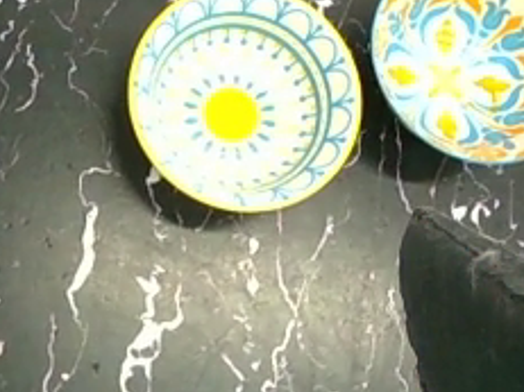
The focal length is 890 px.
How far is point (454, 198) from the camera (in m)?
0.517
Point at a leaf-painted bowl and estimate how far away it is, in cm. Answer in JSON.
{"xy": [243, 96], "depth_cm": 50.3}
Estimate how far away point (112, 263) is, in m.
0.482
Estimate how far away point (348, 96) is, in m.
0.469
